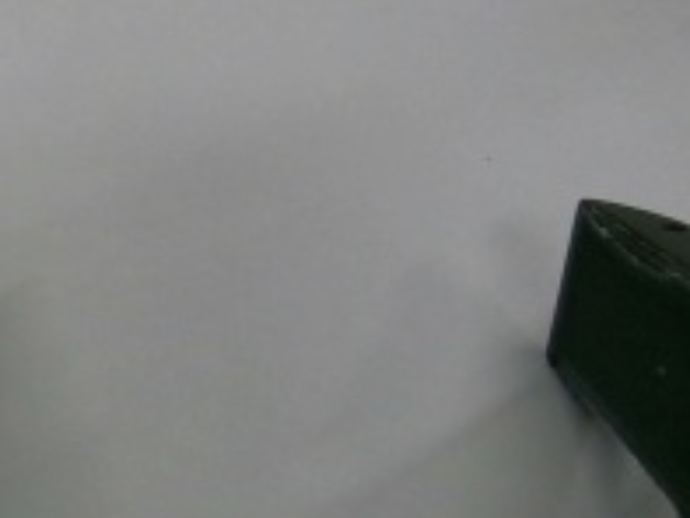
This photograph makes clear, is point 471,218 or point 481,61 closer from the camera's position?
point 471,218

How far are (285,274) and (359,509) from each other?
0.114 feet

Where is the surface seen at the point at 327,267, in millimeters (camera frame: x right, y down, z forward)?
(-3, 1, 114)

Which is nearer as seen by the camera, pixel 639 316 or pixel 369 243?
pixel 639 316

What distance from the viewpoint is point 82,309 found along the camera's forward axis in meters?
0.103

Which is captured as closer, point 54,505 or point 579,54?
point 54,505

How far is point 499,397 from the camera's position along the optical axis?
0.108 meters

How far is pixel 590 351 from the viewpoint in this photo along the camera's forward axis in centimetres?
9.3

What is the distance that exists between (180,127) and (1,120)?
0.030 meters

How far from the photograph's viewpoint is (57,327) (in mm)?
101

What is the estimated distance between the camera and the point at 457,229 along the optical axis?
123 millimetres

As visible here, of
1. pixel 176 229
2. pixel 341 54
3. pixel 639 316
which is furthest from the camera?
pixel 341 54

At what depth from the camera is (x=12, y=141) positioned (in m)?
0.118

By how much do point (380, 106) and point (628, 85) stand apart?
0.046m

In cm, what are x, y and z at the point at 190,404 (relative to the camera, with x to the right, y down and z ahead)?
(-2.1, 1.9, 9.9)

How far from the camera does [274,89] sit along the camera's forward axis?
0.133 meters

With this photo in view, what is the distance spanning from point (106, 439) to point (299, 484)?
0.025 metres

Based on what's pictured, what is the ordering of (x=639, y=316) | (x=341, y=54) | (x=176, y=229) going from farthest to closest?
(x=341, y=54), (x=176, y=229), (x=639, y=316)

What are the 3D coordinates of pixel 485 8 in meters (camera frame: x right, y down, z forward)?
(0.026, -0.049, 0.154)

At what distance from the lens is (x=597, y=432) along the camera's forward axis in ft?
0.353

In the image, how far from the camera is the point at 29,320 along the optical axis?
10.1cm

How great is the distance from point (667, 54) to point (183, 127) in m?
0.092
